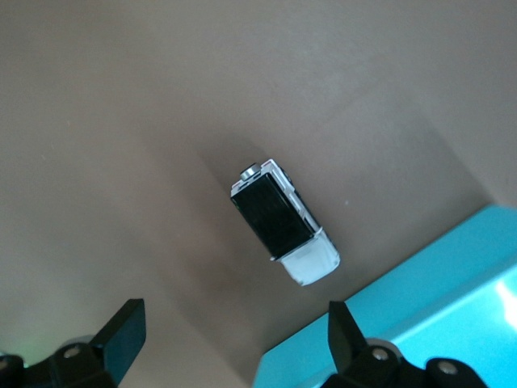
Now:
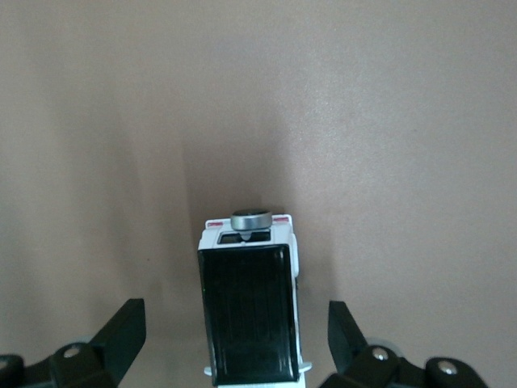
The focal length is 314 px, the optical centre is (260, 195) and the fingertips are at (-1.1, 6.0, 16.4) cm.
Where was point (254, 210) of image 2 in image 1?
[251, 167]
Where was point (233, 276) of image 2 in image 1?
[252, 201]
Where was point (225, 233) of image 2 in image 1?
[241, 185]
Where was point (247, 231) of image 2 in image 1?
[250, 178]
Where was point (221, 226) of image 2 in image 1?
[239, 184]
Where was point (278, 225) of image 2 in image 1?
[264, 166]
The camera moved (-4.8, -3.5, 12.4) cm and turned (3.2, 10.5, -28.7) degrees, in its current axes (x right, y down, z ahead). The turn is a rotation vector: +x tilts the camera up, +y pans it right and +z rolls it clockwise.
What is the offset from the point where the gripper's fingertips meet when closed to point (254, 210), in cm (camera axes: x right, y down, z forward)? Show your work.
Match in image 1: (251, 167)
Lens distortion: small
Corrected for the turn = (251, 167) rotated by (-3.2, -10.5, 28.7) degrees = (206, 168)
Shift in x = 206 - 254 = -48 px
Pixels from centre = 206 - 260 = -54 px
Depth = (focal length * move right - pixels from centre * move ahead) / shift = (314 * (-4.8) - (-54) * 12.4) / (-48) = (-1507.2 - (-669.6)) / (-48) = -837.6 / (-48) = 17.4 cm
Right of the camera = (x - centre x) * depth / focal length = (254 - 260) * 17.4 / 314 = -0.3 cm
Down from the camera = (y - centre y) * depth / focal length = (210 - 195) * 17.4 / 314 = 0.8 cm
From the fingertips = (right, down, depth) - fingertips = (-0.3, 0.8, 17.4) - (-1.1, 6.0, 16.4) = (0.8, -5.2, 1.0) cm
Between the fingers? no
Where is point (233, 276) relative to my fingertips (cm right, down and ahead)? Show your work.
Match in image 1: (252, 201)
Lens distortion: small
Corrected for the turn = (252, 201) rotated by (-3.2, -10.5, 28.7) degrees = (189, 199)
Shift in y = 199 - 276 = -77 px
Pixels from centre = 199 - 195 = 4 px
Depth = (focal length * move down - pixels from centre * move ahead) / shift = (314 * (-3.5) - 4 * 12.4) / (-77) = (-1099 - 49.6) / (-77) = -1148.6 / (-77) = 14.9 cm
Right of the camera = (x - centre x) * depth / focal length = (233 - 260) * 14.9 / 314 = -1.3 cm
Down from the camera = (y - centre y) * depth / focal length = (276 - 195) * 14.9 / 314 = 3.8 cm
From the fingertips = (right, down, depth) - fingertips = (-1.3, 3.8, 14.9) - (-1.1, 6.0, 16.4) = (-0.2, -2.2, -1.5) cm
Between the fingers? no
